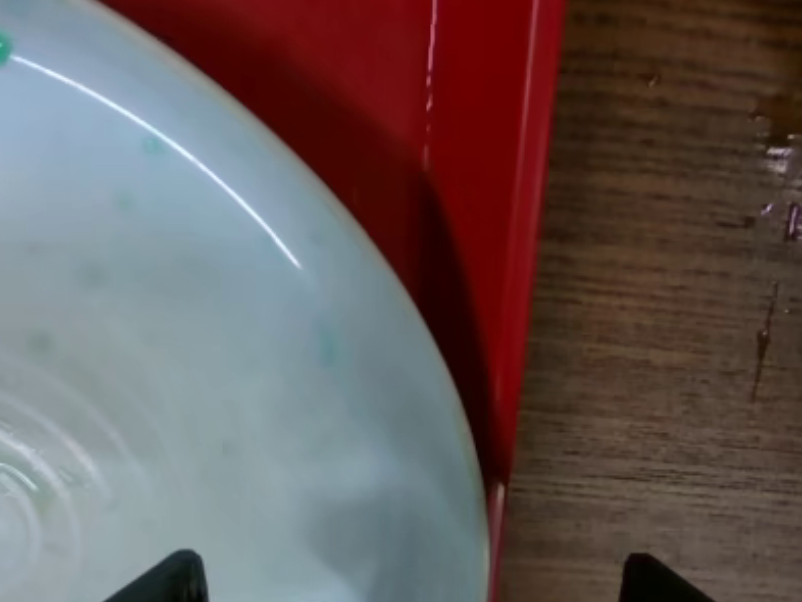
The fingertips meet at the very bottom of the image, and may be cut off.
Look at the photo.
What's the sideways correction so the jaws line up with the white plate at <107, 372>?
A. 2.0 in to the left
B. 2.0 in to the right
A
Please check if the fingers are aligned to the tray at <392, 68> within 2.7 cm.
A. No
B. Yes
A
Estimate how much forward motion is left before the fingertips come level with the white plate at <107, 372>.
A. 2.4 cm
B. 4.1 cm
A
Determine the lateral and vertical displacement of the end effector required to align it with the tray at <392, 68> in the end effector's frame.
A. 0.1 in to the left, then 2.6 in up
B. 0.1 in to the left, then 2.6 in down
A
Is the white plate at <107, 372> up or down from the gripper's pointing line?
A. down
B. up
B
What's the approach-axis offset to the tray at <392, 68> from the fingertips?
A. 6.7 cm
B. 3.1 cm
B
